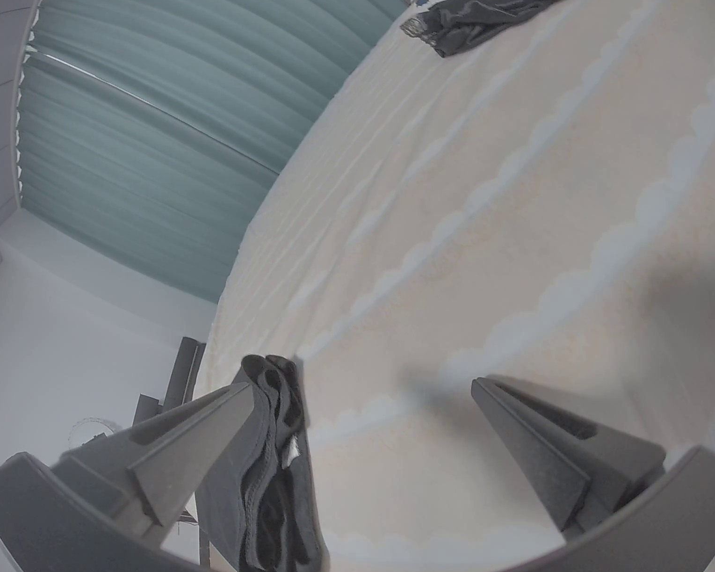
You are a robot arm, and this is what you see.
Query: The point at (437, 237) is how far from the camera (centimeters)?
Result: 14.7 centimeters.
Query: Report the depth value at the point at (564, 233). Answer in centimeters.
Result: 8.5 centimeters.
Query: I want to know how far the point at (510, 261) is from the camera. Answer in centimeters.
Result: 10.3 centimeters.
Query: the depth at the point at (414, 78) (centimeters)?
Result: 27.3 centimeters.
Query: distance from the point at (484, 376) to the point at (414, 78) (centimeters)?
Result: 38.3 centimeters.
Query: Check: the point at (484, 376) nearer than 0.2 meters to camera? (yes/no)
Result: Yes.
